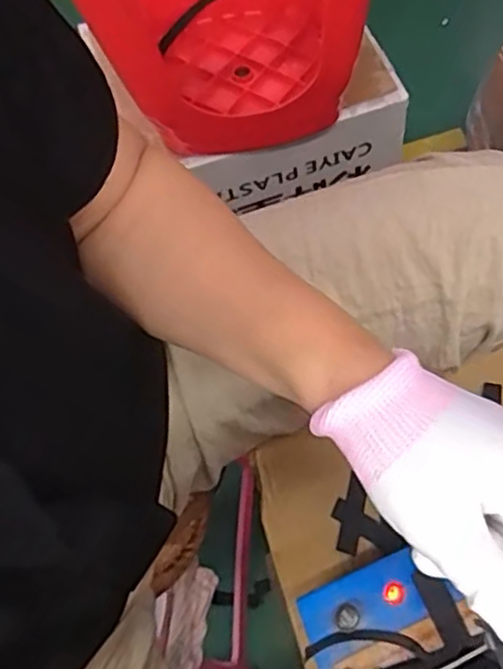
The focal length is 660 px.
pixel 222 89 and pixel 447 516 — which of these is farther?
pixel 222 89

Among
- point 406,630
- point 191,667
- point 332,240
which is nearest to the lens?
point 406,630

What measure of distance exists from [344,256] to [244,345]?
5.72 inches

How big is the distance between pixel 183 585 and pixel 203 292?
0.357 meters

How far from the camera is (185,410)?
47.6cm

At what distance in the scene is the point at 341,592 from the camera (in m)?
0.402

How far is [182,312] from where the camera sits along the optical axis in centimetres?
34.3

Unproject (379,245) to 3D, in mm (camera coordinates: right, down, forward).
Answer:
(86, -61, 431)

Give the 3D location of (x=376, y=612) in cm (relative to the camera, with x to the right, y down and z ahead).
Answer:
(7.3, 15.4, 39.3)

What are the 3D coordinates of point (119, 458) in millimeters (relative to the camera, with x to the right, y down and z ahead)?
(-64, 60, 362)

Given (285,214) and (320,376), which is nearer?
(320,376)

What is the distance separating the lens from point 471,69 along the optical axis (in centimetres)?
185.1

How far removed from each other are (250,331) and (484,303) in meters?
0.202

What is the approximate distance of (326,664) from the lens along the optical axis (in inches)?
15.15

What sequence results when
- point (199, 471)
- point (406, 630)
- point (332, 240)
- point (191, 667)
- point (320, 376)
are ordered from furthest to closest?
point (191, 667) > point (199, 471) > point (332, 240) > point (406, 630) > point (320, 376)

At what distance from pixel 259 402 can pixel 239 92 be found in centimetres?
58.6

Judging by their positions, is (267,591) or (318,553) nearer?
(318,553)

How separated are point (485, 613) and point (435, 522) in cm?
3.7

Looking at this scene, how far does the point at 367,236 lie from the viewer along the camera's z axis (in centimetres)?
43.6

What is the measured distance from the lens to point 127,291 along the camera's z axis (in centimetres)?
36.0

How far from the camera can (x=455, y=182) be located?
437mm

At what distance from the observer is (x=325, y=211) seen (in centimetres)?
46.1

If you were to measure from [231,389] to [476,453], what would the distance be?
237mm
